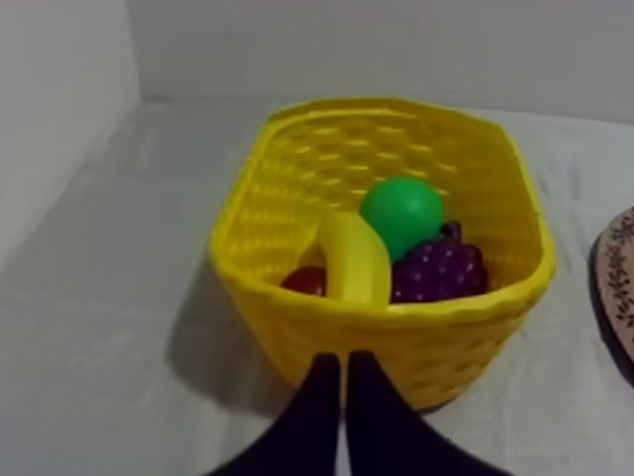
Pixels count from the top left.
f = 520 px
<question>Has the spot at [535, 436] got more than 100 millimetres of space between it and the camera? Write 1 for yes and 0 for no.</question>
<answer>1</answer>
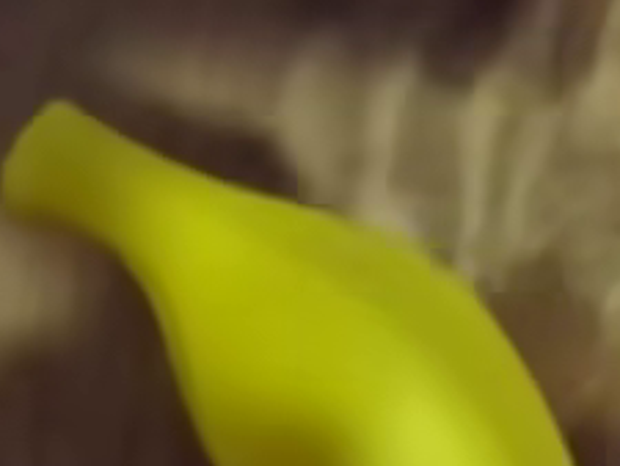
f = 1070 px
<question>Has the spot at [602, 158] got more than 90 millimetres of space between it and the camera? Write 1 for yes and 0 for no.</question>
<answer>1</answer>
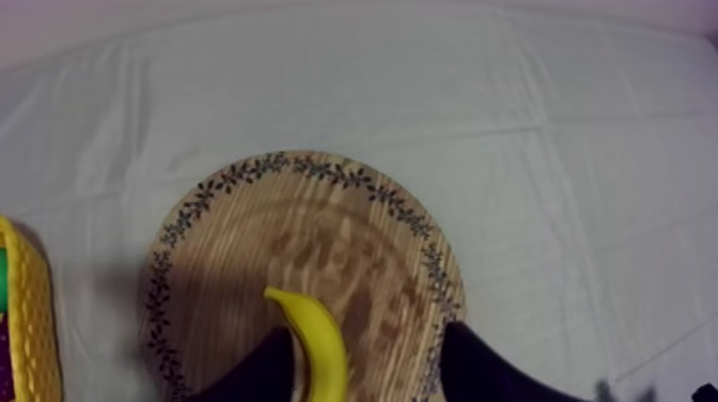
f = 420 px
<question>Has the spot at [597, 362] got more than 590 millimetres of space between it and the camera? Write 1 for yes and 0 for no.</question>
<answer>0</answer>
